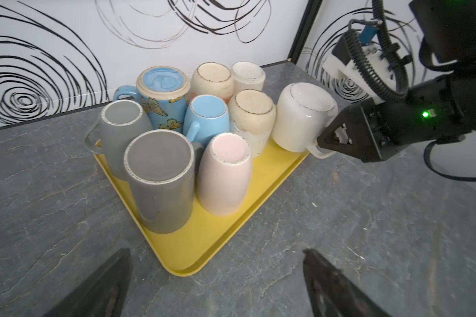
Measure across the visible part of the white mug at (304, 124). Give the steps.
Real span ≈ 11.3 cm
Edge pixels: (300, 152), (312, 84)
Span in the image = √((312 - 300)² + (152 - 84)²) = 69 px
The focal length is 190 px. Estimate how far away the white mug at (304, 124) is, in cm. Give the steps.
Depth = focal length · real span / span in the image = 190 · 11.3 / 69 = 31.1 cm
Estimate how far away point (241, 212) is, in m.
0.304
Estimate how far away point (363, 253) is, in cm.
29.0
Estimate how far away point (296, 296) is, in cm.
24.7
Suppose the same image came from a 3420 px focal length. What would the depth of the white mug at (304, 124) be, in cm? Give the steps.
Depth = focal length · real span / span in the image = 3420 · 11.3 / 69 = 560.1 cm
